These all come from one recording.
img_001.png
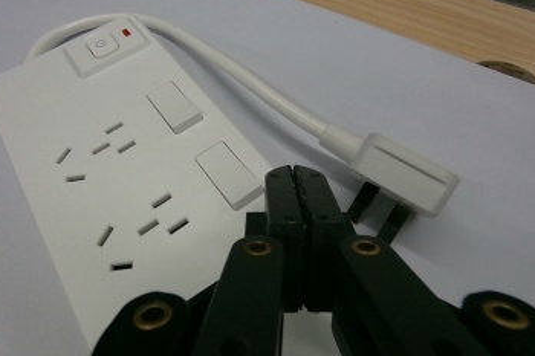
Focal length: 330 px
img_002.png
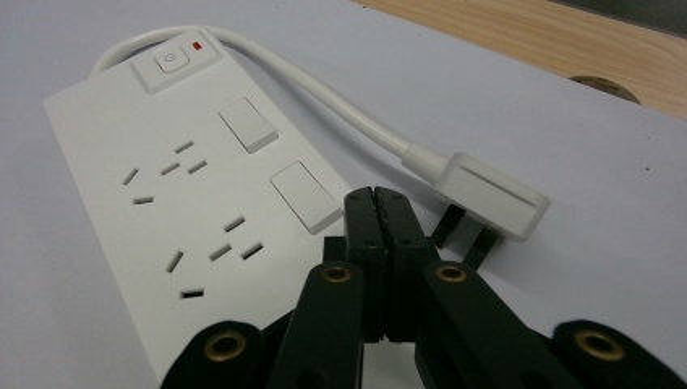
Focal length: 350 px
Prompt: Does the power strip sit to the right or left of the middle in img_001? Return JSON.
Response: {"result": "left"}

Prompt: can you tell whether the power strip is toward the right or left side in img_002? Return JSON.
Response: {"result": "left"}

